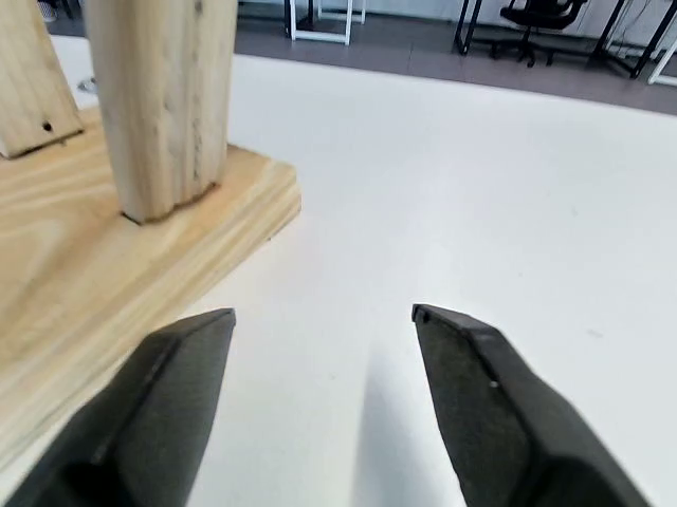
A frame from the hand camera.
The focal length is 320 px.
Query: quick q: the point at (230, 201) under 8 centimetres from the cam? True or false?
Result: False.
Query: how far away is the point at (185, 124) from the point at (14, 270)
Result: 90 millimetres.
